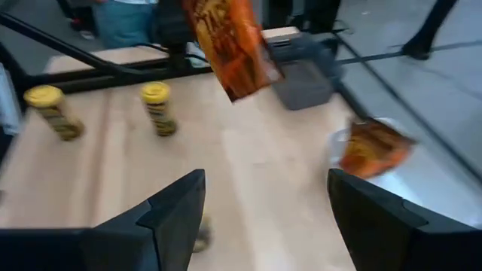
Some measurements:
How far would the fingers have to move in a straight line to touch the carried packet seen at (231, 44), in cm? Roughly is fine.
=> roughly 16cm
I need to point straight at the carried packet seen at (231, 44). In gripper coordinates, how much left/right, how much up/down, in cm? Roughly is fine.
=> left by 2cm, up by 6cm
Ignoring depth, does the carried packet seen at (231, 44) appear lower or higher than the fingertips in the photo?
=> higher
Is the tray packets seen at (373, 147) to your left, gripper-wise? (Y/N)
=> N
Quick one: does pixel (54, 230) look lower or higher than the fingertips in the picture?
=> lower
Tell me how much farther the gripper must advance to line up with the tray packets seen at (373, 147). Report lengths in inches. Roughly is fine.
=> roughly 9in
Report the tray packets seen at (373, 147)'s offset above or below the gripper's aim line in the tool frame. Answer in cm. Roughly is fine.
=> down by 8cm
